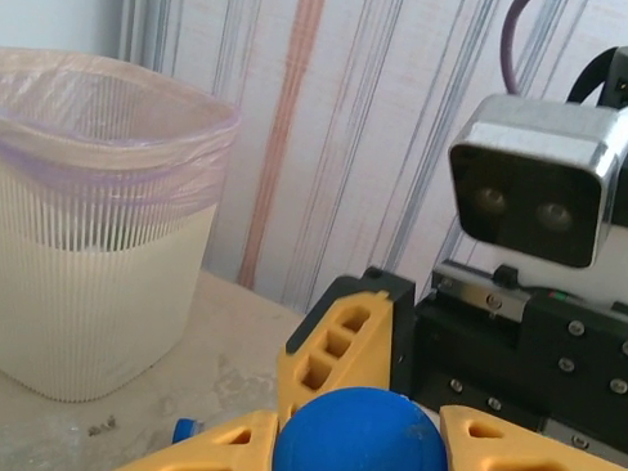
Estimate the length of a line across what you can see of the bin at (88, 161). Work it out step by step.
Real size ≈ 39.3 cm
Opposite edges: (92, 57), (92, 398)
Size in the image = 398 − 57 = 341 px
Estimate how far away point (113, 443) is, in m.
0.502
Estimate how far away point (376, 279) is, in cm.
18.2
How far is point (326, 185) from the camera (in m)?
0.767
